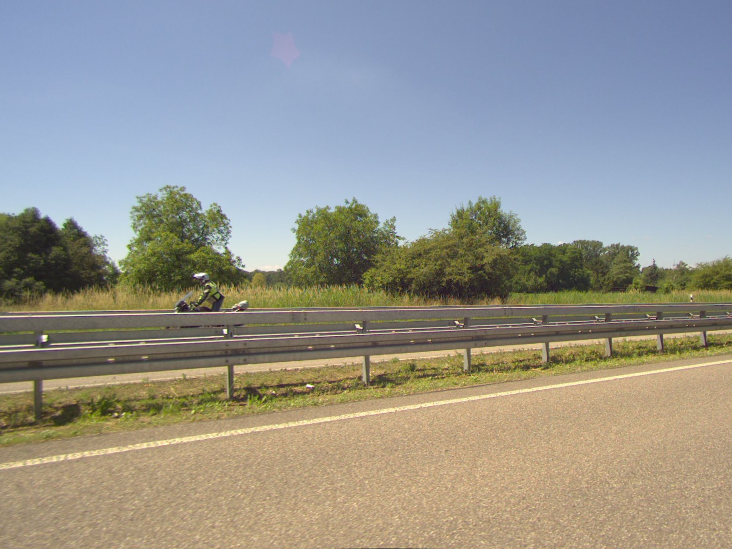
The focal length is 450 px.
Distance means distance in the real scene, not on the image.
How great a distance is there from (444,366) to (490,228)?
28.3m

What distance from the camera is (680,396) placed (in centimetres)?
577

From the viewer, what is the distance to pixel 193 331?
20.1ft

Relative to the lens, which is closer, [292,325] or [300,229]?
[292,325]

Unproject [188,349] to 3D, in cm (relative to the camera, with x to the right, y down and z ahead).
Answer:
(-209, 85, 545)

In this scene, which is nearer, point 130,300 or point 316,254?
point 130,300

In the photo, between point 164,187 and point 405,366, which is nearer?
point 405,366

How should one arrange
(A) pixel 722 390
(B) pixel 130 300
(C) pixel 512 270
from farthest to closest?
(C) pixel 512 270, (B) pixel 130 300, (A) pixel 722 390

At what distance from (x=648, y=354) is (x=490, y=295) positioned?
26.0 metres

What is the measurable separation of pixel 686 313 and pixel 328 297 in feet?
55.0

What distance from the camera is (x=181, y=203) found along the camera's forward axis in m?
47.9

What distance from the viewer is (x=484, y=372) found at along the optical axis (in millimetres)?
7117

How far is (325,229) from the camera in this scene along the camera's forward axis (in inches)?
1903

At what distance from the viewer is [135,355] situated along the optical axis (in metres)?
5.26

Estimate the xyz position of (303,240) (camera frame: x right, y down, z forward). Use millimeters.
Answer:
(-7010, -3684, 51097)

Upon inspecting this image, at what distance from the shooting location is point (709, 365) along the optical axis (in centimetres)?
796

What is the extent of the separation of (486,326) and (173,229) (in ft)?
150

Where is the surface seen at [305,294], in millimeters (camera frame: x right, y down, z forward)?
(-2987, 964, 22762)

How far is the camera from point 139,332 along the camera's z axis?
5.81 m

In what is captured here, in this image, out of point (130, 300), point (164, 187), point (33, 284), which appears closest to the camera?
point (130, 300)

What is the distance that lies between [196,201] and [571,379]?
1982 inches

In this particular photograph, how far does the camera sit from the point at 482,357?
8466 mm

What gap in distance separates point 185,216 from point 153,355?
46252 millimetres
